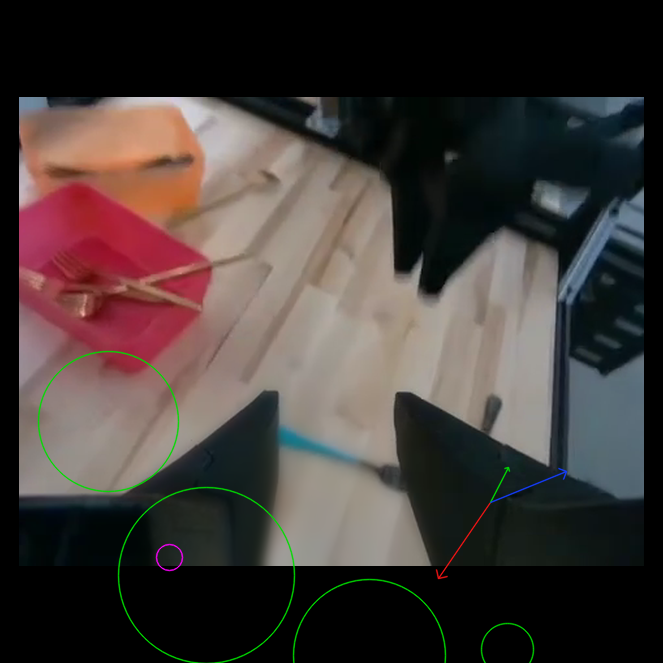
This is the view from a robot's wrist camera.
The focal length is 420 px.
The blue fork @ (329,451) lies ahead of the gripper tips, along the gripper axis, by 9.5 inches.
